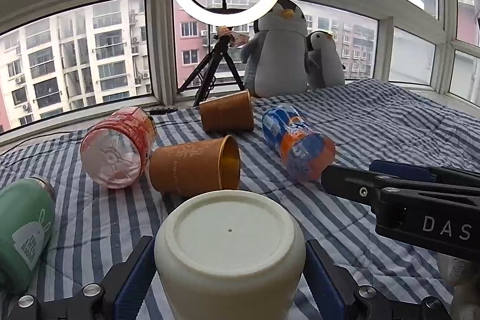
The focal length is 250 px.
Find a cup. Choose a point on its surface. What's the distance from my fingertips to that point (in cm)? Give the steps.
Where the fingertips would meet: at (229, 238), depth ~ 13.1 cm
Cup: at (185, 169), depth ~ 23.3 cm
Ahead = object depth - fingertip depth = 23.3 - 13.1 = 10.2 cm
Right of the fingertips ~ -4.3 cm
Down from the fingertips ~ -3.9 cm
Total distance = sqrt(ahead**2 + right**2 + down**2) = sqrt(10.2**2 + (-4.3)**2 + (-3.9)**2) = 11.7 cm
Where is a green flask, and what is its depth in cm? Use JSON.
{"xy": [28, 222], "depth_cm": 16.2}
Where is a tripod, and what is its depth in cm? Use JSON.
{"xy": [220, 49], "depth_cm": 51.5}
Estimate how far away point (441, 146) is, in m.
0.379
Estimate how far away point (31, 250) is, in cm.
15.7
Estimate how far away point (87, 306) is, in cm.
6.2
